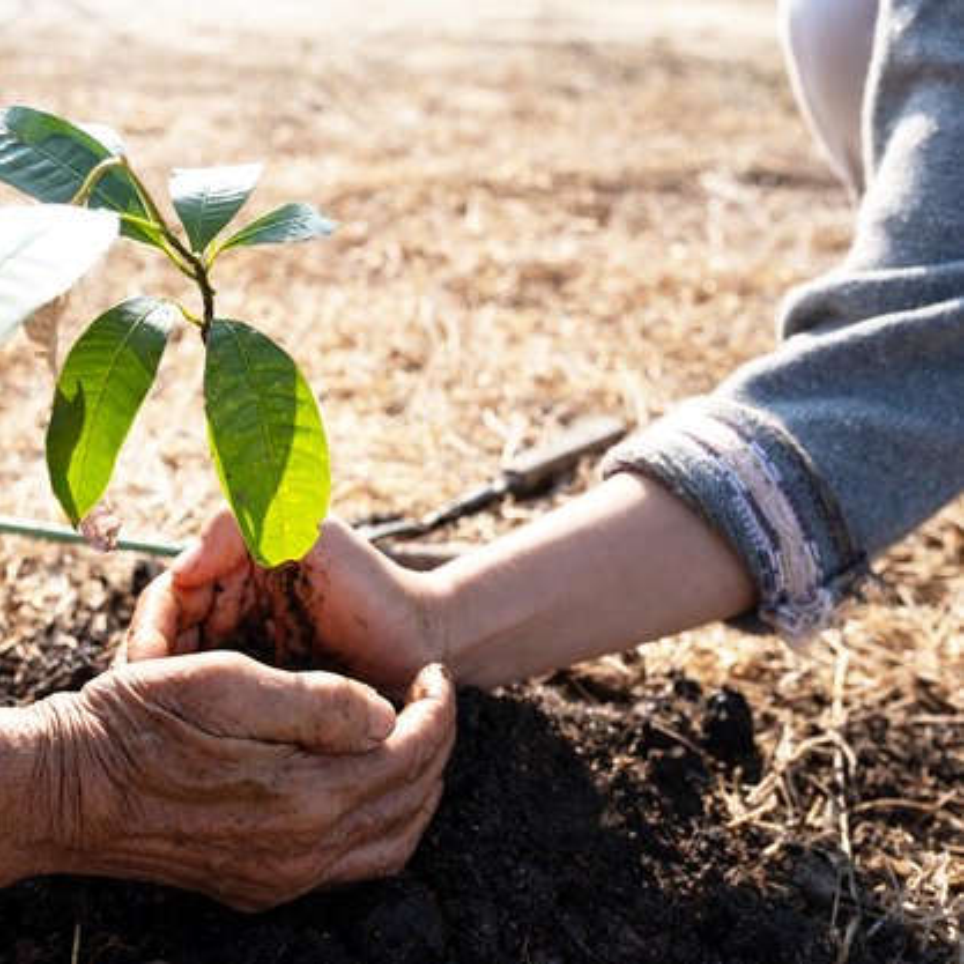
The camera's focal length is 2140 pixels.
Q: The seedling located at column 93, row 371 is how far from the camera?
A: 773mm
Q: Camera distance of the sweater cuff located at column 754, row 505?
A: 935mm
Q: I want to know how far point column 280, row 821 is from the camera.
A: 843mm
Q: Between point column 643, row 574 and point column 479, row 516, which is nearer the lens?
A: point column 643, row 574
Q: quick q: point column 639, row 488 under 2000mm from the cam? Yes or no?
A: yes
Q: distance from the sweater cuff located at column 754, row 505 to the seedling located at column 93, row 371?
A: 325mm
